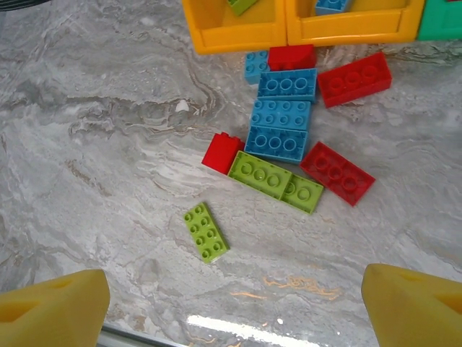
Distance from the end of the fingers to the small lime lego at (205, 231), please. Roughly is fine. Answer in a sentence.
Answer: Measured from the fingertips, the small lime lego at (205, 231) is 0.23 m away.
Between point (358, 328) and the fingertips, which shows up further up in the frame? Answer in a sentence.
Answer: The fingertips are further up in the frame.
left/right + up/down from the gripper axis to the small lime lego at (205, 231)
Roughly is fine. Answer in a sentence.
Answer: To line the gripper up with the small lime lego at (205, 231) in its own frame, it should move 0.03 m to the left and 0.13 m down.
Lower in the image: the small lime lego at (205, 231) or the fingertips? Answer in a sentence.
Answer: The fingertips are lower in the image.
